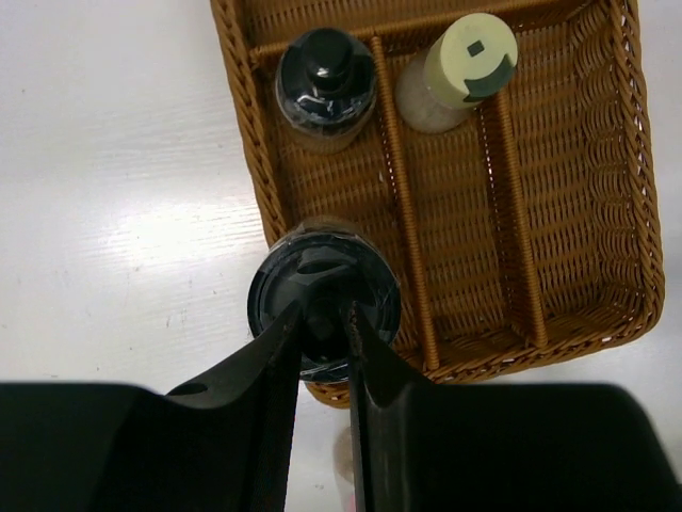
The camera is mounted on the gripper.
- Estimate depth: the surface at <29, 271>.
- Around 0.357 meters.
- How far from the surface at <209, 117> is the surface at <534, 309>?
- Around 0.304 meters.
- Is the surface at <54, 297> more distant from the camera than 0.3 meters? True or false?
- True.
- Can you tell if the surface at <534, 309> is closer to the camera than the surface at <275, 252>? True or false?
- False.
